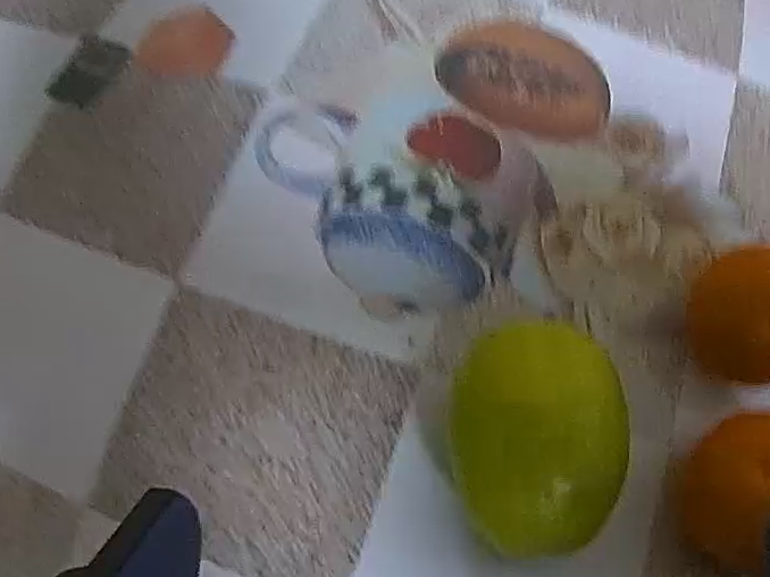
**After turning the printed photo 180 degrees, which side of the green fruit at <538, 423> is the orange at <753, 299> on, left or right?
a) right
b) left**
b) left

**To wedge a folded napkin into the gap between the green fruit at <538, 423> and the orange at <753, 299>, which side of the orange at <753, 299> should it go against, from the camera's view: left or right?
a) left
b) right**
a) left

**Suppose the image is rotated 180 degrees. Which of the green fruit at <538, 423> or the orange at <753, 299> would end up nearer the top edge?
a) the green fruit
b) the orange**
a) the green fruit

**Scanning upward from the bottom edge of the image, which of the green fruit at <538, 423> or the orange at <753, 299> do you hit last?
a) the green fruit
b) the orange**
b) the orange

